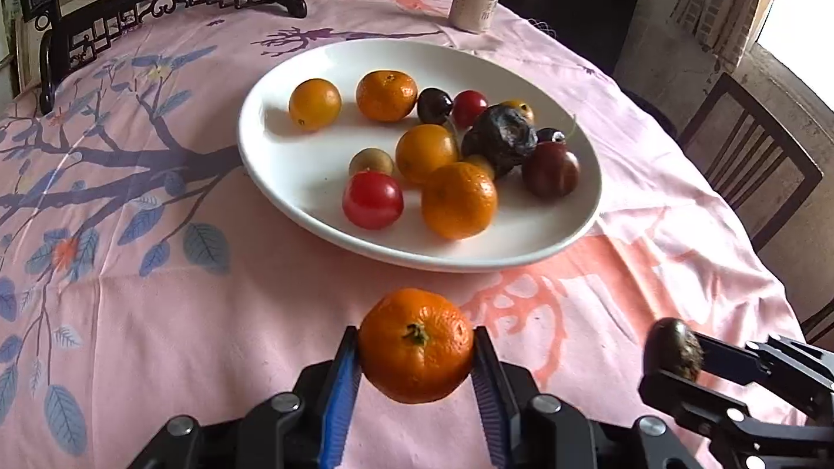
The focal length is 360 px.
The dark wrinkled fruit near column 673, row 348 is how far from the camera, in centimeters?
12.6 centimeters
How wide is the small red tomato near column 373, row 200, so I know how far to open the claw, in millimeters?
31 millimeters
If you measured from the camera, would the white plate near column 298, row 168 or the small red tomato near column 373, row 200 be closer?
The small red tomato
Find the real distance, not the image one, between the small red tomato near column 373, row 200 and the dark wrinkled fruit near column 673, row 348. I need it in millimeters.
161 millimeters
